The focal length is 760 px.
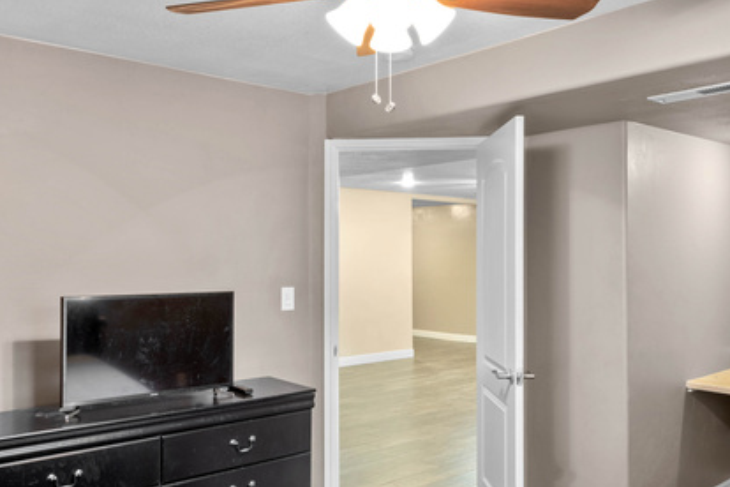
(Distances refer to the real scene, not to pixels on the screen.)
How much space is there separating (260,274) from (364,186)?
4982 mm

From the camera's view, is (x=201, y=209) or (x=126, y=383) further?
(x=201, y=209)

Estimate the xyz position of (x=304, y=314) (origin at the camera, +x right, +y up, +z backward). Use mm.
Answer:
(-337, -398, -4191)

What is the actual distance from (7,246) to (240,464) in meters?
1.34

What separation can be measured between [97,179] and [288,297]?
3.93 feet

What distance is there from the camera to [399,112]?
3813mm

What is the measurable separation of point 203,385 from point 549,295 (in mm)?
1865

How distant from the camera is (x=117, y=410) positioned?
3.07 metres

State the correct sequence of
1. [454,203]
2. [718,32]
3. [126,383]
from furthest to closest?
[454,203], [126,383], [718,32]

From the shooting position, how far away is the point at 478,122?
372 centimetres

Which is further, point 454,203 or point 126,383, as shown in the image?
point 454,203

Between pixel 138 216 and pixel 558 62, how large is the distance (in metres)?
1.98

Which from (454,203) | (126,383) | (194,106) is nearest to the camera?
(126,383)

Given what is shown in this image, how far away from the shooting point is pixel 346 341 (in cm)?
931

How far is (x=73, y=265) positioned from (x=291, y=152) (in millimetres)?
1335

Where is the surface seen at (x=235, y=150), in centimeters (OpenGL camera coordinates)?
(-66, 47, -391)

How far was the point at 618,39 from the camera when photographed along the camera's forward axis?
2833 mm

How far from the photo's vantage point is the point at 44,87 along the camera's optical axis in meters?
3.25

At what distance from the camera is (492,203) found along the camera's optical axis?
3687 mm

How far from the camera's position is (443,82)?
356 cm

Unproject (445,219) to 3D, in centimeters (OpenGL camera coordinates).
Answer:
(121, 35, -1155)

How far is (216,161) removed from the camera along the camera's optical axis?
383cm

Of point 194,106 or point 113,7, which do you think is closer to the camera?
point 113,7
